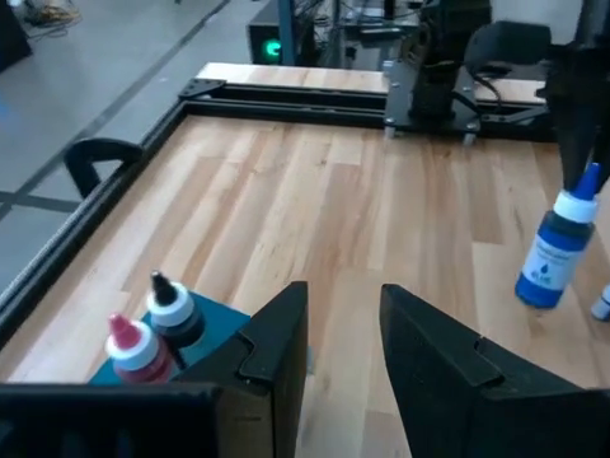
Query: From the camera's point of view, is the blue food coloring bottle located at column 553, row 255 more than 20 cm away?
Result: Yes
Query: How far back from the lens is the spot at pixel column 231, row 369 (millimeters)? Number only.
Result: 61
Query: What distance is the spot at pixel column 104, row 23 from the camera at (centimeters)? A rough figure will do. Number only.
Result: 352
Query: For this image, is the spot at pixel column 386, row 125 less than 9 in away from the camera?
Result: No
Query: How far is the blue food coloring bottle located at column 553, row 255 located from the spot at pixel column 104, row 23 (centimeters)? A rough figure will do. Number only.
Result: 412
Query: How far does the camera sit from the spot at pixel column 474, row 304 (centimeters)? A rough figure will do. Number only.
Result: 37
